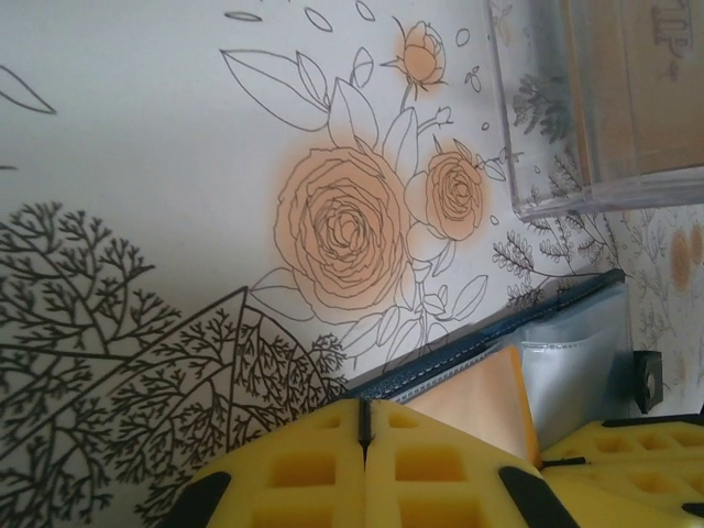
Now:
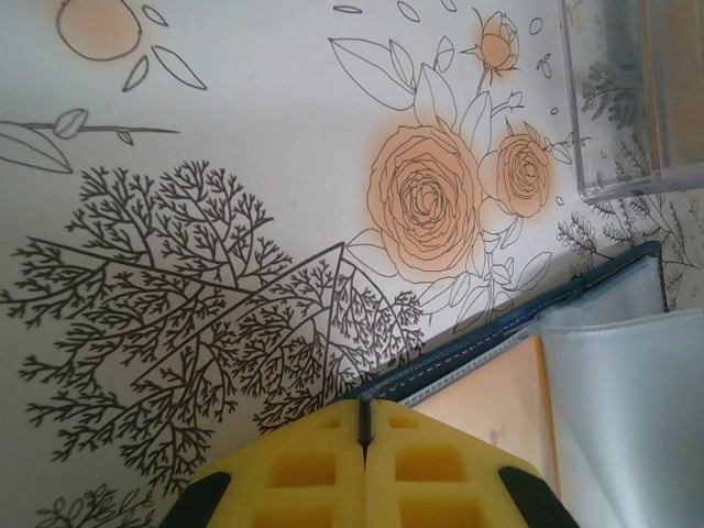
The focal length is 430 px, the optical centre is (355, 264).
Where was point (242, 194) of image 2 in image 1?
[110, 240]
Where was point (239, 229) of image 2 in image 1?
[107, 283]
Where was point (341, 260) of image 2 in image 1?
[244, 307]
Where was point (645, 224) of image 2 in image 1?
[580, 238]
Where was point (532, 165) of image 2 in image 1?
[464, 184]
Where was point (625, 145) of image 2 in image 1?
[558, 159]
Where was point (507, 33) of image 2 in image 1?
[432, 44]
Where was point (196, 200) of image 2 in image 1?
[44, 252]
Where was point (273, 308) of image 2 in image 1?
[157, 373]
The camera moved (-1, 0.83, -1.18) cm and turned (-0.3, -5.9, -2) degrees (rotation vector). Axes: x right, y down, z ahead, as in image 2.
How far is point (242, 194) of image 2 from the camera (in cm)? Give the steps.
In image 1: (110, 240)
Lens distortion: small
Without the rotation = (110, 240) rotated by (0.3, 5.9, 2) degrees = (166, 232)
Disparity in x = 166 − 242 = -76 px
Pixels from centre = 166 − 355 = -189 px
Depth = (focal length × move right − pixels from centre × move ahead) / disparity = (430 × (-1) − (-189) × (-1.18)) / (-76) = (-430 − 223.02) / (-76) = -653.02 / (-76) = 8.6 cm
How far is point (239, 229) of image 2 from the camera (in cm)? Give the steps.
In image 1: (107, 283)
Lens distortion: small
Without the rotation = (107, 283) rotated by (0.3, 5.9, 2) degrees = (162, 272)
Disparity in x = 162 − 239 = -77 px
Pixels from centre = 162 − 355 = -193 px
Depth = (focal length × move right − pixels from centre × move ahead) / disparity = (430 × (-1) − (-193) × (-1.18)) / (-77) = (-430 − 227.74) / (-77) = -657.74 / (-77) = 8.5 cm
